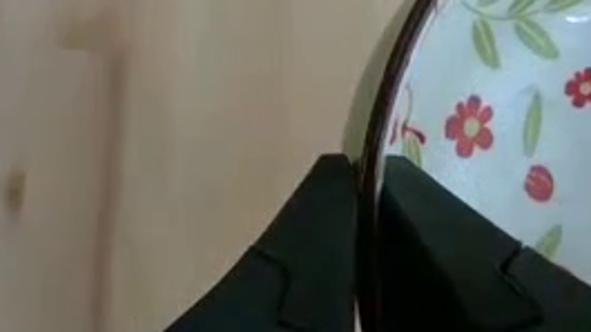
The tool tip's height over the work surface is 25.1 centimetres.
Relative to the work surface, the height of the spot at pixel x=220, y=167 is 14.7 centimetres.
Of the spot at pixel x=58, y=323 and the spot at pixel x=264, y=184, the spot at pixel x=58, y=323 is lower.
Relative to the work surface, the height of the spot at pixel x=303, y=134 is 14.8 centimetres.
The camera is 34.9 centimetres above the work surface.
